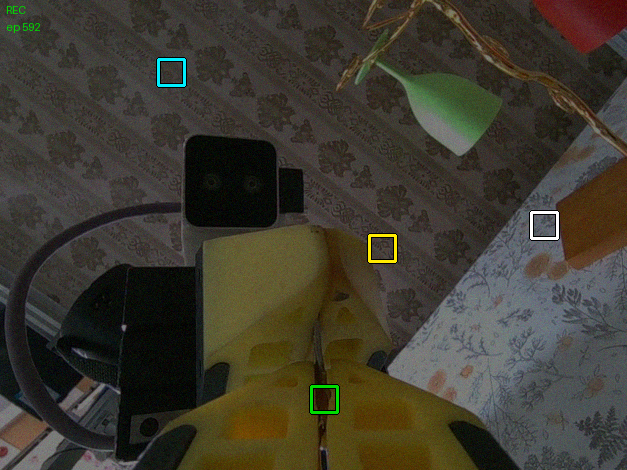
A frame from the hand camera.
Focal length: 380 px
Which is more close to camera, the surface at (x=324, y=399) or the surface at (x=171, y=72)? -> The surface at (x=324, y=399)
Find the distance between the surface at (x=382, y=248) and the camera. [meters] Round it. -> Approx. 0.72 m
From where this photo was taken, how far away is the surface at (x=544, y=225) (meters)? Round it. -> Approx. 0.53 m
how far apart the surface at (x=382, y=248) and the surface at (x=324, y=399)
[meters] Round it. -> Approx. 0.66 m
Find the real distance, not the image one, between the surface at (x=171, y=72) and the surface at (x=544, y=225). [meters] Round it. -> Approx. 0.65 m
